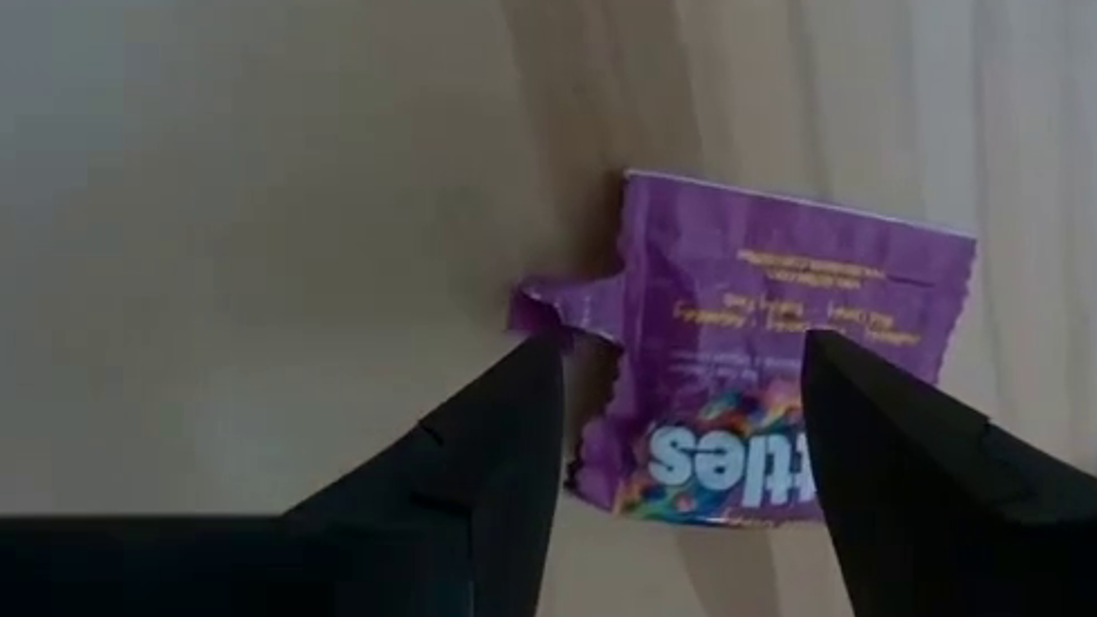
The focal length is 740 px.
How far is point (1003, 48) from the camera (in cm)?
14.3
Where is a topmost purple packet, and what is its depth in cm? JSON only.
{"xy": [757, 265], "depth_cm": 13.0}
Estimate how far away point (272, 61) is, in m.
0.10
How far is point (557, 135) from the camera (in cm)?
11.8
